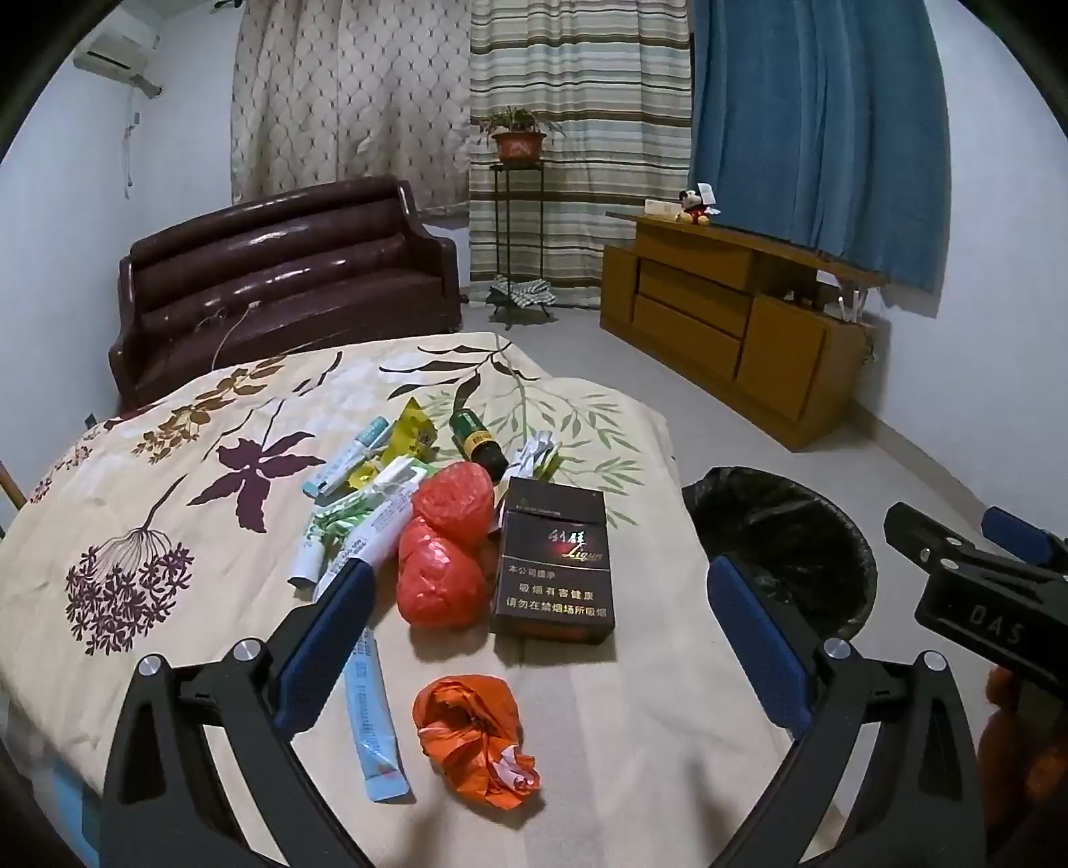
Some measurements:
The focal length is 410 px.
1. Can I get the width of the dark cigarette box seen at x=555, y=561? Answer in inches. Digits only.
2.2
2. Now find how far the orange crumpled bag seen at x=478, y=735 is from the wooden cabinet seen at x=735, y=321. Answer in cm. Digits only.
160.9
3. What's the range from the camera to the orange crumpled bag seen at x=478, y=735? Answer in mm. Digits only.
124
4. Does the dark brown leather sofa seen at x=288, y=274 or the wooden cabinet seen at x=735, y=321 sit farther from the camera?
dark brown leather sofa
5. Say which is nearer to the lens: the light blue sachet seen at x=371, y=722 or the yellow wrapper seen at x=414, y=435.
light blue sachet
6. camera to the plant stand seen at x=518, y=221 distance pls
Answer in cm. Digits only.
219.5
